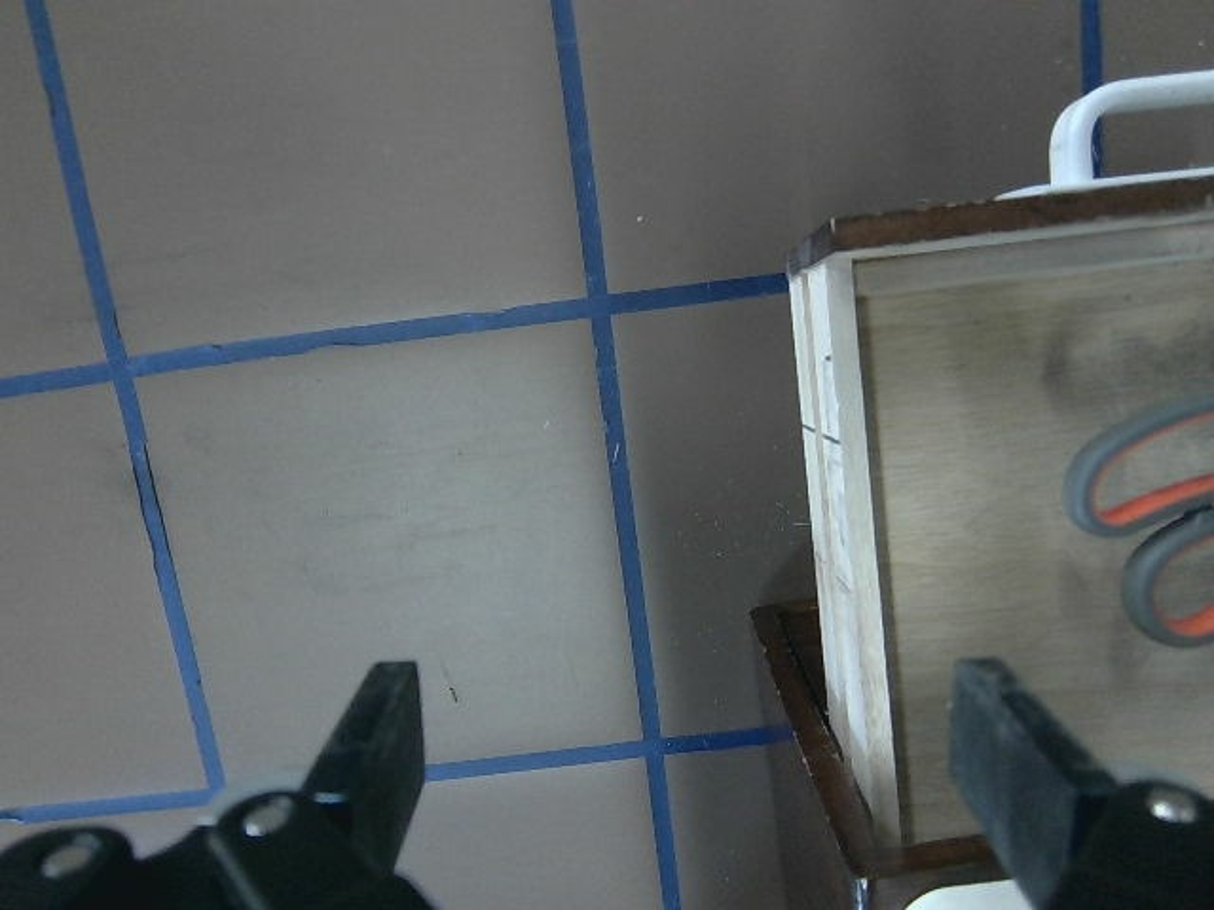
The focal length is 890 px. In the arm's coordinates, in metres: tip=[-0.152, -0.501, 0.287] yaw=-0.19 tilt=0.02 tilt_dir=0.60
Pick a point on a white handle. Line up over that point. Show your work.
White handle: pixel (1182, 90)
Going straight down, the gripper lands at: (649, 419)
Gap right in the image ≈ 0.164 m
Gap up in the image ≈ 0.123 m
Image right, in the arm's axes = (cos(yaw), sin(yaw)) = (cos(-0.19), sin(-0.19)) = (0.982, -0.189)
Image up, in the arm's axes = (-sin(yaw), cos(yaw)) = (0.189, 0.982)
Move = gap right · image right + gap up · image up = 0.164 · (0.982, -0.189) + 0.123 · (0.189, 0.982) = (0.184, 0.090) m
Goal = tip + move = (-0.152, -0.501) + (0.184, 0.090) = (0.032, -0.411) m
Length of the move = √(0.184² + 0.090²) = 0.205 m
Lined up already (within 0.02 m)? 0.205 ≥ 0.02, so no
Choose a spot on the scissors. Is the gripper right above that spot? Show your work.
Scissors: pixel (1186, 501)
Going straight down, the gripper lands at: (649, 419)
Gap right in the image ≈ 0.193 m
Gap up in the image ≈ -0.015 m
Image right, in the arm's axes = (cos(yaw), sin(yaw)) = (cos(-0.19), sin(-0.19)) = (0.982, -0.189)
Image up, in the arm's axes = (-sin(yaw), cos(yaw)) = (0.189, 0.982)
Move = gap right · image right + gap up · image up = 0.193 · (0.982, -0.189) + (-0.015) · (0.189, 0.982) = (0.187, -0.051) m
Goal = tip + move = (-0.152, -0.501) + (0.187, -0.051) = (0.035, -0.552) m
Length of the move = √(0.187² + (-0.051)²) = 0.194 m
Lined up (within 0.02 m)? 0.194 ≥ 0.02, so no
